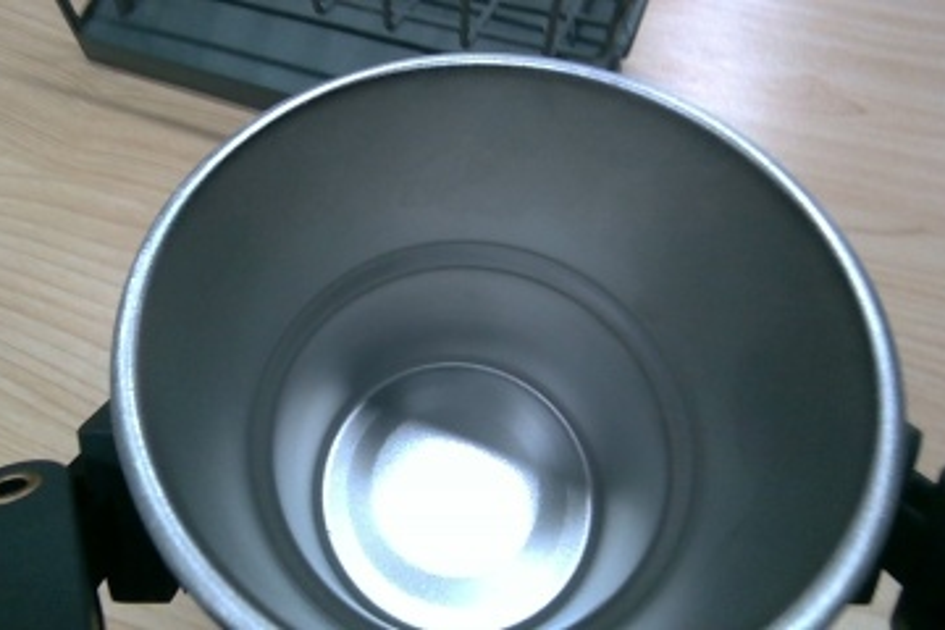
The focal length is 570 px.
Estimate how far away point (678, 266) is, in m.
0.073
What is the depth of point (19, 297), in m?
0.193
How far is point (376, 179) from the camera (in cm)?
7.8
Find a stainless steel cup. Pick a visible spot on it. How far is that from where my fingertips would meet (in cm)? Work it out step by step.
Where the fingertips would meet: pixel (461, 347), depth ≈ 11.2 cm
Stainless steel cup: pixel (660, 455), depth ≈ 8.1 cm
Forward = object depth − fingertip depth = 8.1 − 11.2 = -3.1 cm
Right of the fingertips ≈ 2.6 cm
Down from the fingertips ≈ 1.4 cm
Distance = √(forward² + right² + down²) = √((-3.1)² + 2.6² + 1.4²) = 4.3 cm
